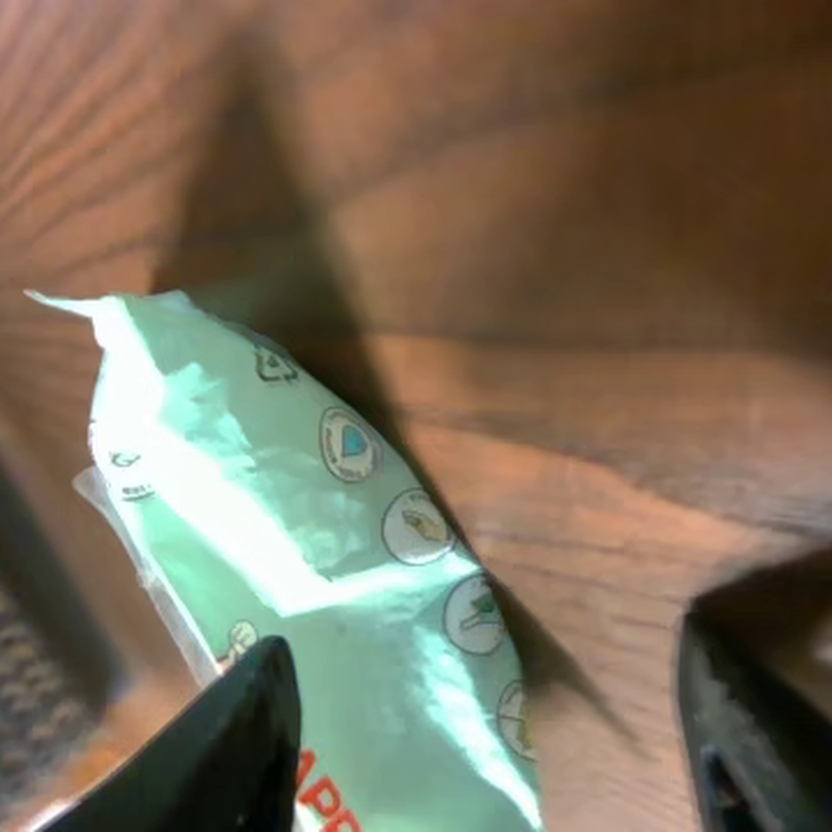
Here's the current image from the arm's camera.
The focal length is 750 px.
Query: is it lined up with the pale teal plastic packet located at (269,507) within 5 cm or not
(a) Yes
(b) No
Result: a
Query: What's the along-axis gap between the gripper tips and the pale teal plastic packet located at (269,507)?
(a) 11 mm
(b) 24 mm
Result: b
